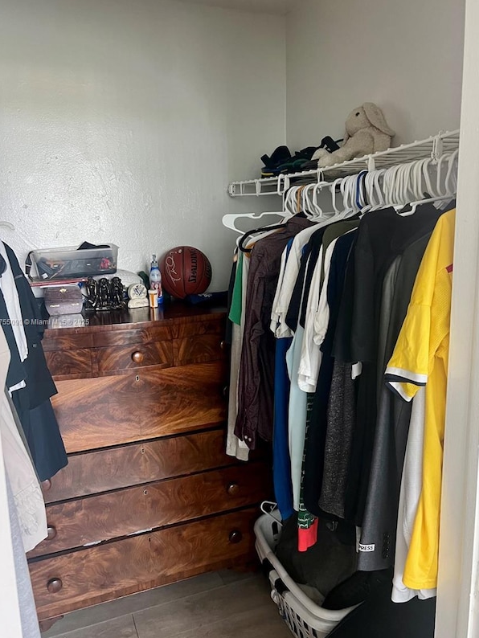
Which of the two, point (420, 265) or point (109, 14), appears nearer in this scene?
point (420, 265)

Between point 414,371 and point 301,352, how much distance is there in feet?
1.50

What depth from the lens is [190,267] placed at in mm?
2229

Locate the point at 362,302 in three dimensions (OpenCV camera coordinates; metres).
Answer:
(0.28, -0.04, 1.18)

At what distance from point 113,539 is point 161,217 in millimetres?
1374

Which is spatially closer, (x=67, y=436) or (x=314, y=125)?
(x=67, y=436)

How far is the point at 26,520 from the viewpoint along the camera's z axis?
144 cm

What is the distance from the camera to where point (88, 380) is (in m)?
1.80

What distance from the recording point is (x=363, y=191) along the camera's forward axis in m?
1.54

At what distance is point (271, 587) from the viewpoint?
205 centimetres

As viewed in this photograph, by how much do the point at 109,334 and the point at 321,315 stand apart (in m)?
0.82

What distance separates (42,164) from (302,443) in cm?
158

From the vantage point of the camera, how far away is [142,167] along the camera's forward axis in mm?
2304

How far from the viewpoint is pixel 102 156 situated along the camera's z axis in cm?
224

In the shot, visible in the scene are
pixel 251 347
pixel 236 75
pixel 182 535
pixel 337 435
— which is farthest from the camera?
pixel 236 75

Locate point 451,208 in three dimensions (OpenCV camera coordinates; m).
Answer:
(0.45, -0.24, 1.10)

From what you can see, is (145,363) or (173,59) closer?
(145,363)

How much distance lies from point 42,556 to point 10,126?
1.66 metres

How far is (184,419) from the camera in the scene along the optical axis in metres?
1.97

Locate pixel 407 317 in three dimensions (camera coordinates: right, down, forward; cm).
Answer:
(33, 0, 101)

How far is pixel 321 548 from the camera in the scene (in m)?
1.78

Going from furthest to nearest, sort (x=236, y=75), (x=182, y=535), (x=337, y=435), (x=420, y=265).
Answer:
(x=236, y=75) → (x=182, y=535) → (x=337, y=435) → (x=420, y=265)

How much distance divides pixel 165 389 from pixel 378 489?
3.23ft
